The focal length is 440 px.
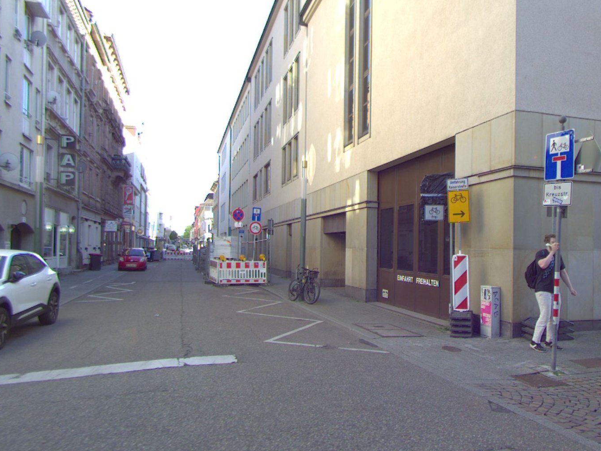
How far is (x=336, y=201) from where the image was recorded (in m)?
16.6

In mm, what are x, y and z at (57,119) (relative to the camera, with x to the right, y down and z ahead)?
(-11966, -4986, 23070)

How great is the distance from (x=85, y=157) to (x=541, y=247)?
2962 centimetres

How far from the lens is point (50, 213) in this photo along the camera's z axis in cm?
2239

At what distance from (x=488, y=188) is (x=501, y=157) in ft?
2.06

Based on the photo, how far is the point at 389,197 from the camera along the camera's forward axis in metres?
13.3

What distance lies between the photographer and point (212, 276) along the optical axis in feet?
66.5

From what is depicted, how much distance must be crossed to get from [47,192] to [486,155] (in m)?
20.2

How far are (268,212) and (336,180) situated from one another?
13.7 metres

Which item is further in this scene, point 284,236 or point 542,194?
point 284,236

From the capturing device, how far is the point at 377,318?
1027 cm

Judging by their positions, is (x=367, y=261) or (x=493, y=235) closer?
(x=493, y=235)

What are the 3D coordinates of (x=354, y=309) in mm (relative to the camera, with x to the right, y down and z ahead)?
(1455, 2172, 11608)

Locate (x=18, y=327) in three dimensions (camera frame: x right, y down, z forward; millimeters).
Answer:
(-5654, 1981, 9353)

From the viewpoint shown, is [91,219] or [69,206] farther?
[91,219]

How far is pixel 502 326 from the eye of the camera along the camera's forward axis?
7.70 m

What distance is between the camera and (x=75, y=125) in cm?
2721

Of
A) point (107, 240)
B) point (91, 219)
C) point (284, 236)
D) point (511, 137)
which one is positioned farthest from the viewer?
point (107, 240)

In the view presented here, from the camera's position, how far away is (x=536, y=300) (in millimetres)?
6656

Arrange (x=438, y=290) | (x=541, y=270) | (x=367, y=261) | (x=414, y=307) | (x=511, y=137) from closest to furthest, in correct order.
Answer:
1. (x=541, y=270)
2. (x=511, y=137)
3. (x=438, y=290)
4. (x=414, y=307)
5. (x=367, y=261)

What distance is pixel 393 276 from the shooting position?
13.0 m

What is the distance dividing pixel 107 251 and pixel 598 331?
126ft

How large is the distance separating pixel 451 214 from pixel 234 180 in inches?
1663
